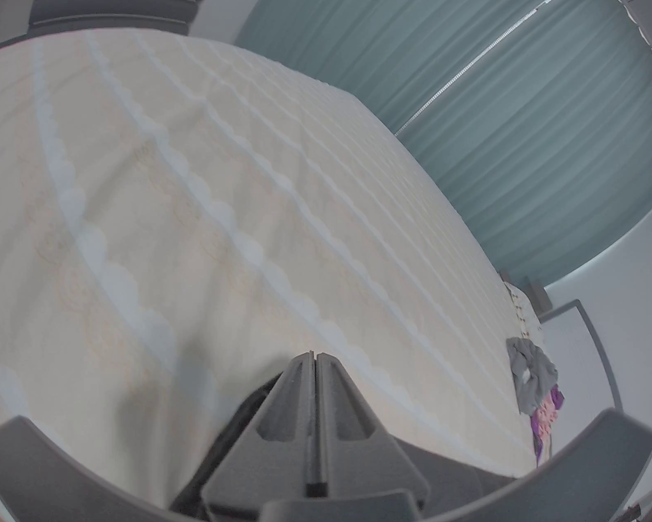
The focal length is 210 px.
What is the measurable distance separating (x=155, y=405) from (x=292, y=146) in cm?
27.4

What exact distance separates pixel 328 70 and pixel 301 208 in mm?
1733

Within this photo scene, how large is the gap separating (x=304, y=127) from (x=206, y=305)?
0.308 metres

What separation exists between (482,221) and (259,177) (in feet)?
5.638

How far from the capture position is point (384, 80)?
114.9 cm

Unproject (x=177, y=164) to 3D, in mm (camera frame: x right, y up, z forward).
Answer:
(-107, 69, 125)

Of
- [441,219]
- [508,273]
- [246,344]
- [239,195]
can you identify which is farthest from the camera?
[508,273]

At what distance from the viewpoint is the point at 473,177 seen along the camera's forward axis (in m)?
1.239

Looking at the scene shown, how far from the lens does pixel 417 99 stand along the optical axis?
3.725 ft

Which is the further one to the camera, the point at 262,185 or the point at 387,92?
the point at 387,92

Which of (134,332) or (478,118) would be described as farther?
(478,118)

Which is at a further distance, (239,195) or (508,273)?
(508,273)

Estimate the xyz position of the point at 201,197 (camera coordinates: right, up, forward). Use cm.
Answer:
(-8.5, 4.3, 12.8)

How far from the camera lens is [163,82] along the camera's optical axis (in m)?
0.150

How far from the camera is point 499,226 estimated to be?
1321 millimetres

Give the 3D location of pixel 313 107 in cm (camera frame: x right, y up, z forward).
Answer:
(-2.4, 32.6, 38.8)

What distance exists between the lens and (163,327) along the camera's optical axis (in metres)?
0.084

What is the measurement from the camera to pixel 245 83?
0.259 m

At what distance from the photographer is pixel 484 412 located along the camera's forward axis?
0.798ft

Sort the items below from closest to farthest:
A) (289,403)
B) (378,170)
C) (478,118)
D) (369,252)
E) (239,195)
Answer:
(289,403)
(239,195)
(369,252)
(378,170)
(478,118)

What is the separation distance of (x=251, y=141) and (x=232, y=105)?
76 mm

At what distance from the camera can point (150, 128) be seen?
0.119 meters

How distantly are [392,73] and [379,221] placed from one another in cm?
150.6
